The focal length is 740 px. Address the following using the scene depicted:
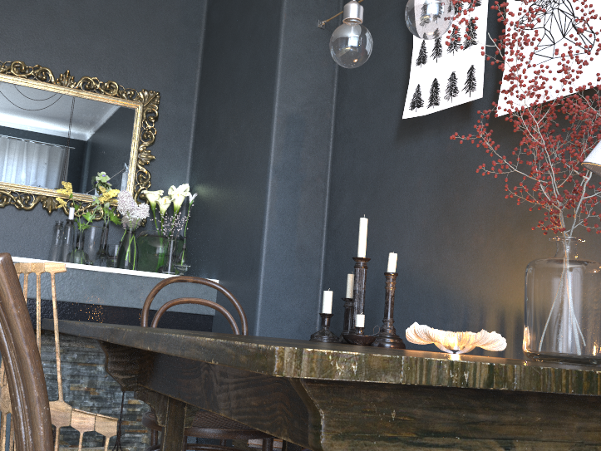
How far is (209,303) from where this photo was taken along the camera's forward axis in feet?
8.70

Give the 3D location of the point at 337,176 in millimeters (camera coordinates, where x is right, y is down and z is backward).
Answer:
(161, -217, -3270)

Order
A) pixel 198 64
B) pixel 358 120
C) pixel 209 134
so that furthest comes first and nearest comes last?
pixel 198 64
pixel 209 134
pixel 358 120

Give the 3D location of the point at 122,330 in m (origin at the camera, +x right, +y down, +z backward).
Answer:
(-0.32, 0.19, -1.30)

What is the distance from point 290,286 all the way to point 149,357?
49.4 inches

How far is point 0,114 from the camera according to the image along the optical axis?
12.2 feet

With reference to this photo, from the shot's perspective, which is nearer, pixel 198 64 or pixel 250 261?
pixel 250 261

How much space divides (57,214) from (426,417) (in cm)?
316

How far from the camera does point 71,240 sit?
12.0 ft

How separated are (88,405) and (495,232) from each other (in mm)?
2399

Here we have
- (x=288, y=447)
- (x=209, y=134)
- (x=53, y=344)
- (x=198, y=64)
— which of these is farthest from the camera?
(x=198, y=64)

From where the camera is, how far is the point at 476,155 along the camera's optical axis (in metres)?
2.45

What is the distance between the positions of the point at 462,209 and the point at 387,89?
29.1 inches

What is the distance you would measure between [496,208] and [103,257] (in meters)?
2.23

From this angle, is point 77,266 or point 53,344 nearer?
point 77,266

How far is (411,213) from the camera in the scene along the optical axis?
2736 mm

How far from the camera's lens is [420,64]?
104 inches

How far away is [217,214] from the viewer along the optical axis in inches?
145

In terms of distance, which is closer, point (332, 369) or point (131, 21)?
point (332, 369)

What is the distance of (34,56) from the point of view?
384cm

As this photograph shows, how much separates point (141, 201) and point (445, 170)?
6.56ft

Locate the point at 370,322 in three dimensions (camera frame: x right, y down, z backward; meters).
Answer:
(0.27, 0.38, -2.87)

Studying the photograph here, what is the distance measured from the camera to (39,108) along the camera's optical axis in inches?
150
